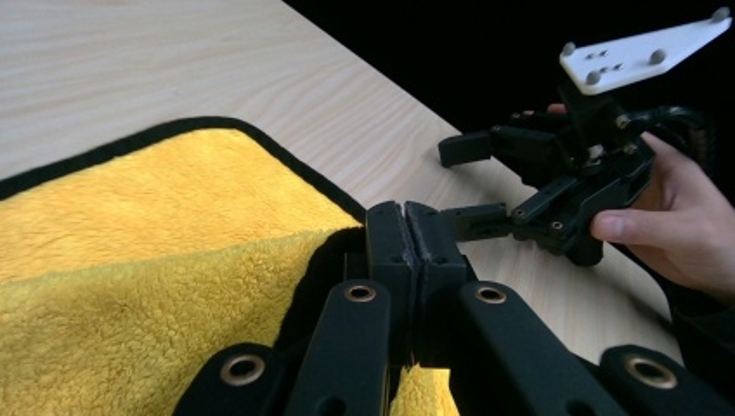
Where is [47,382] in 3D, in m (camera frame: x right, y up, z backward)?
(-0.076, -0.041, -0.088)

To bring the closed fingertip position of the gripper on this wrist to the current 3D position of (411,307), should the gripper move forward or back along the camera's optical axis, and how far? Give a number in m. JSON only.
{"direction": "back", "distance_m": 0.035}

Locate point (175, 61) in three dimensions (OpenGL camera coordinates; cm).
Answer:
(-12.9, 9.9, -25.1)

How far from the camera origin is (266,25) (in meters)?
0.346

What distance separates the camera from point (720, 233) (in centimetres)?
21.8

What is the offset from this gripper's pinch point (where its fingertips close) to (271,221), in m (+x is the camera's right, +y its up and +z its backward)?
(-0.060, 0.001, -0.083)

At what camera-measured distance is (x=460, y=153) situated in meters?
0.309

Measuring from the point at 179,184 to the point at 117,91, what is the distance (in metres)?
0.075

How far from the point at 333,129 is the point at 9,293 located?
0.711ft

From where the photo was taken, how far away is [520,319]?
63mm

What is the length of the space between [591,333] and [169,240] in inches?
10.52

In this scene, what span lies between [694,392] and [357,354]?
1.80 inches

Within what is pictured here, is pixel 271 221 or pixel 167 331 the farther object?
pixel 271 221

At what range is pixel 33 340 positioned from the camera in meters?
0.091

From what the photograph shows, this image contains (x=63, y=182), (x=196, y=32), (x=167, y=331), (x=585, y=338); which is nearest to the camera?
(x=167, y=331)

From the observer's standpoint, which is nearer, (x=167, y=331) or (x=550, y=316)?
(x=167, y=331)

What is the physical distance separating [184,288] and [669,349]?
347mm

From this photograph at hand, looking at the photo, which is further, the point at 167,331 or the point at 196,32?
the point at 196,32

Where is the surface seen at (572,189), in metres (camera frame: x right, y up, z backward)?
(0.123, 0.011, -0.225)

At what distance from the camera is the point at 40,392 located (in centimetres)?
8.7

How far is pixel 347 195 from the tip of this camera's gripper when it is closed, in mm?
121

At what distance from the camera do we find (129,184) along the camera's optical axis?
173mm

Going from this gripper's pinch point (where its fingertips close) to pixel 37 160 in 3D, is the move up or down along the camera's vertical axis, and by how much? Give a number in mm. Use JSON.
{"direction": "up", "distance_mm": 28}

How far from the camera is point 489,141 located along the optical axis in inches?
11.77

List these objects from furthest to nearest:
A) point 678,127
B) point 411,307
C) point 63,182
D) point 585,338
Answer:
point 585,338, point 678,127, point 63,182, point 411,307

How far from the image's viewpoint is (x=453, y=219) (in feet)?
0.760

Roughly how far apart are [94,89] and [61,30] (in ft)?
0.186
